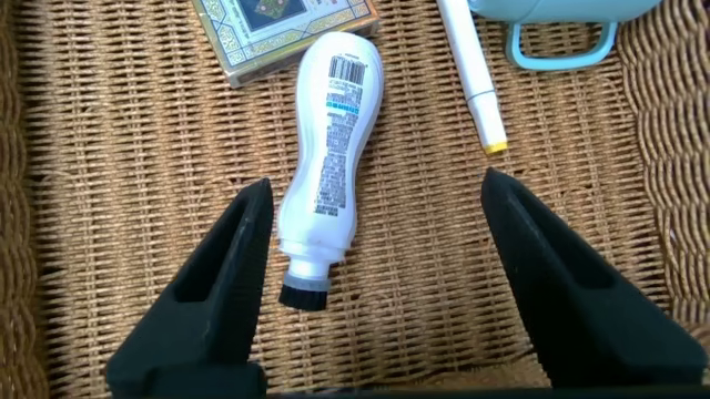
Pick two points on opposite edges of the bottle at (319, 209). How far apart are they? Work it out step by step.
True span ~ 15.2 cm
Endpoints: (302, 310), (349, 32)
Apparent span = sqrt((349 - 302)**2 + (310 - 32)**2) = 282 px
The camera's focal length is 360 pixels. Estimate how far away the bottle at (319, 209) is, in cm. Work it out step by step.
Depth = focal length * true span / apparent span = 360 * 15.2 / 282 = 19.4 cm
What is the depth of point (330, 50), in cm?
19.2
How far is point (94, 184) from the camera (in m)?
0.21
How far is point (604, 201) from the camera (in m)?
0.24
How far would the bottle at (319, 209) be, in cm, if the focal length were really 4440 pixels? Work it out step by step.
Depth = focal length * true span / apparent span = 4440 * 15.2 / 282 = 239.3 cm
